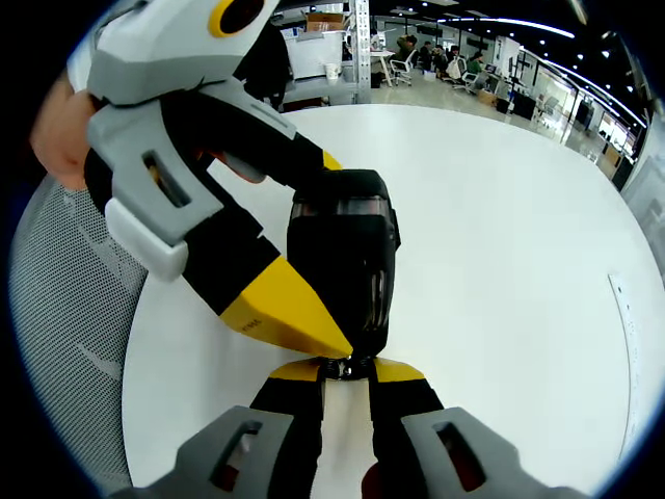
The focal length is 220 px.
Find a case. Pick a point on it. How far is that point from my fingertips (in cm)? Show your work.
Where the fingertips would meet: at (347, 356), depth ≈ 12.5 cm
Case: at (342, 244), depth ≈ 7.9 cm
Forward = object depth − fingertip depth = 7.9 − 12.5 = -4.6 cm
Right of the fingertips ≈ -0.3 cm
Down from the fingertips ≈ -6.6 cm
Distance = √(forward² + right² + down²) = √((-4.6)² + (-0.3)² + (-6.6)²) = 8.1 cm
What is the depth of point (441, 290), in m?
0.149
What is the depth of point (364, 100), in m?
0.751
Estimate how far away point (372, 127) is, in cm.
31.2
